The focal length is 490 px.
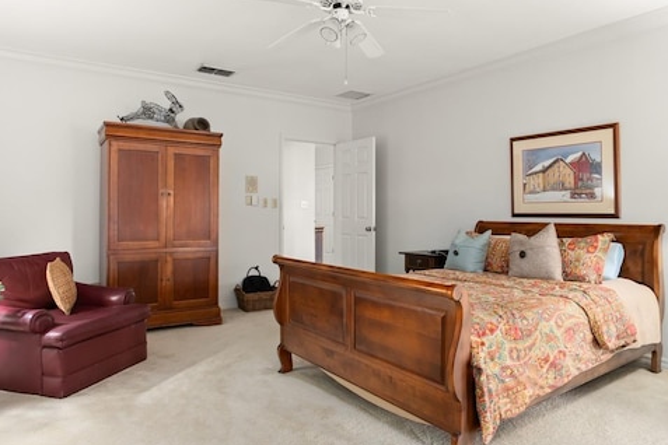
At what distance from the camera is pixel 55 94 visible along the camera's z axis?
4907 mm

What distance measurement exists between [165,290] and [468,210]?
123 inches

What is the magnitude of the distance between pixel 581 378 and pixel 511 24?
264 cm

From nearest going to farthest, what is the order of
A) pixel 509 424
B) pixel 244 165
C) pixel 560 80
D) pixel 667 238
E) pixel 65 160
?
pixel 509 424
pixel 667 238
pixel 560 80
pixel 65 160
pixel 244 165

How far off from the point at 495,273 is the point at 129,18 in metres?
3.51

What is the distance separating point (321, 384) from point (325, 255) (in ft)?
18.3

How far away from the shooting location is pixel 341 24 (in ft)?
11.0

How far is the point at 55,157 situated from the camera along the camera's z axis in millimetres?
4921

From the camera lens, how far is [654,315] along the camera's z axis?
11.2 ft

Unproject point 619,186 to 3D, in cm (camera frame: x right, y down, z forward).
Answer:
(227, -28, 381)

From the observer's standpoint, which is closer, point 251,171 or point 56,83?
point 56,83

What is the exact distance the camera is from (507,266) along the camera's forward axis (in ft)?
13.3

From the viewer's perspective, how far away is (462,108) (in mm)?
5140

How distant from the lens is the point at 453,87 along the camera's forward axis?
526 centimetres

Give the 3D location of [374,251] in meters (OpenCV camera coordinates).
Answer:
(0.50, 0.35, 6.05)

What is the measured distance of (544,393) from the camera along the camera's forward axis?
8.27 feet

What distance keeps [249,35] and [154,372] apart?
274 centimetres

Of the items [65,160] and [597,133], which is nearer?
[597,133]

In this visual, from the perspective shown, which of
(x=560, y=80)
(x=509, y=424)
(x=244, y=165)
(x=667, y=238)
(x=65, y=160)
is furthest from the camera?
(x=244, y=165)

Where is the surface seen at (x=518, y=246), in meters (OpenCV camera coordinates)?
(1.46, 0.19, 3.83)

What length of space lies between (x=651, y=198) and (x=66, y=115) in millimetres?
5259

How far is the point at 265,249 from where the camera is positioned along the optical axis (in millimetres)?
6151

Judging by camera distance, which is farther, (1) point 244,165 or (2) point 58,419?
(1) point 244,165
